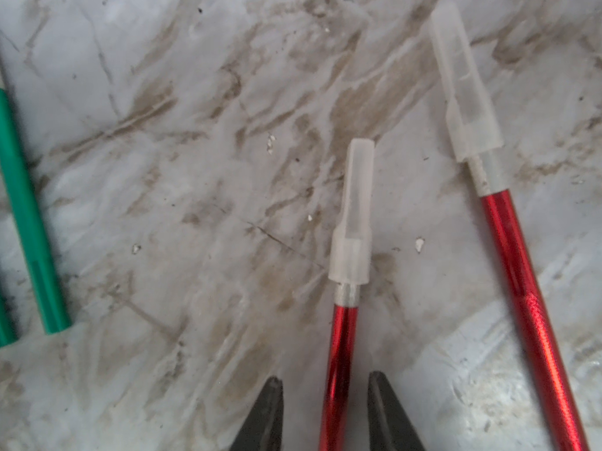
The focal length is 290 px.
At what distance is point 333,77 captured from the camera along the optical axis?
0.313ft

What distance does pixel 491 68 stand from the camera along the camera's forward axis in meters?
0.084

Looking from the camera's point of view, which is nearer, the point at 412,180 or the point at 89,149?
the point at 412,180

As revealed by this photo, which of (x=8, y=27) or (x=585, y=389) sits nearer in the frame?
(x=585, y=389)

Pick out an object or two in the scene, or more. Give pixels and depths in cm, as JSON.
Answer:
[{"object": "cap", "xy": [353, 224], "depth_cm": 9.4}, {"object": "capped red knife", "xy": [344, 329], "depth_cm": 9.2}]

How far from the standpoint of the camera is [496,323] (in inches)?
3.33

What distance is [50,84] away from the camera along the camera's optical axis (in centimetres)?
12.2

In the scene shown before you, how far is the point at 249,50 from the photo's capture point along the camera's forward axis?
10.2cm

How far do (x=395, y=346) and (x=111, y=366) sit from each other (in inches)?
4.18

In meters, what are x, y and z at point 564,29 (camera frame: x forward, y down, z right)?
(0.079, -0.053, 0.076)

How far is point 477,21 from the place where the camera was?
85mm

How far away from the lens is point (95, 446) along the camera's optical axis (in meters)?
0.121

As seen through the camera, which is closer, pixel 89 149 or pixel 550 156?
pixel 550 156

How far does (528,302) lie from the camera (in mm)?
78

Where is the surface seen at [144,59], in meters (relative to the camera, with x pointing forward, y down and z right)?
(0.112, -0.057, -0.056)

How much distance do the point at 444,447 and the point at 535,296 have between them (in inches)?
2.05

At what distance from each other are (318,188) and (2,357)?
147 mm

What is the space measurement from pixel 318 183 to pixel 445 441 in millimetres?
86
